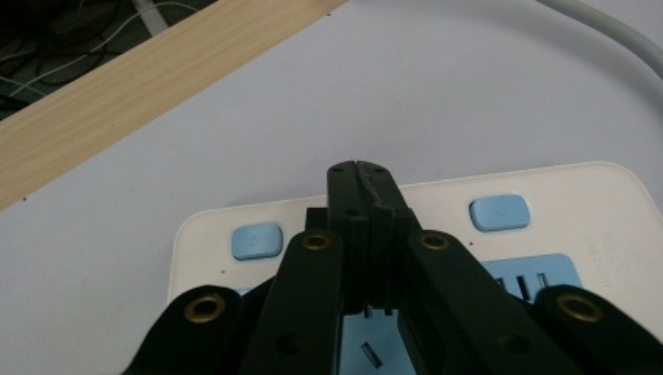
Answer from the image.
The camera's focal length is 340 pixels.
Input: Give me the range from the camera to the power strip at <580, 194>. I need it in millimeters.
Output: Roughly 116 mm
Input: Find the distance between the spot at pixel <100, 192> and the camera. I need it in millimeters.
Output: Roughly 173 mm
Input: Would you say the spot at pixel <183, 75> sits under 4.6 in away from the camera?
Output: No
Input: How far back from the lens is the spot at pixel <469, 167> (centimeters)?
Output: Roughly 15.7 cm
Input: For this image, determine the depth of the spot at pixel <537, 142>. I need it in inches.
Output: Roughly 6.3 in
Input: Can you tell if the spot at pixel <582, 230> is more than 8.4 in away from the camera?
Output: No
